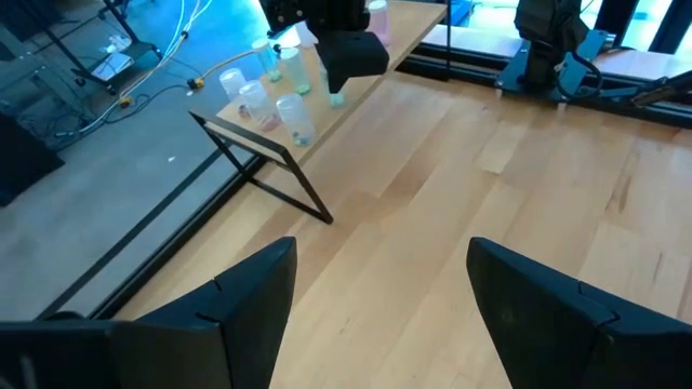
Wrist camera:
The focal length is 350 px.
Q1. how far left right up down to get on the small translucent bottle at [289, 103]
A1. Left by 0.081 meters; up by 0.020 meters

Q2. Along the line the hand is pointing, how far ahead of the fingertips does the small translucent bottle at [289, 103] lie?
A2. 0.325 meters

